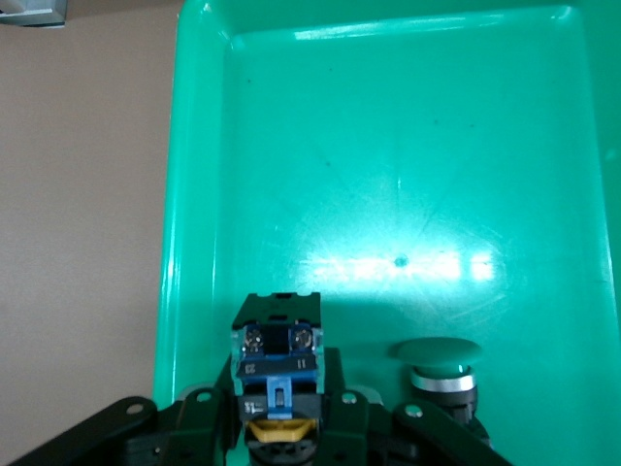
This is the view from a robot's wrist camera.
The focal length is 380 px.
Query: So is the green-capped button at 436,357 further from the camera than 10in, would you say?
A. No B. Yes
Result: A
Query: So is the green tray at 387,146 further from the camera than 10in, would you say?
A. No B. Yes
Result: A
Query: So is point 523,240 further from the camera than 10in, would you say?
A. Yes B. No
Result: B
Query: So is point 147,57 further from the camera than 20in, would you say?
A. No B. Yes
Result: A
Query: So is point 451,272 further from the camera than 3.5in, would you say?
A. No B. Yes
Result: B
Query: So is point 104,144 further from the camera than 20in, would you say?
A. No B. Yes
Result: A
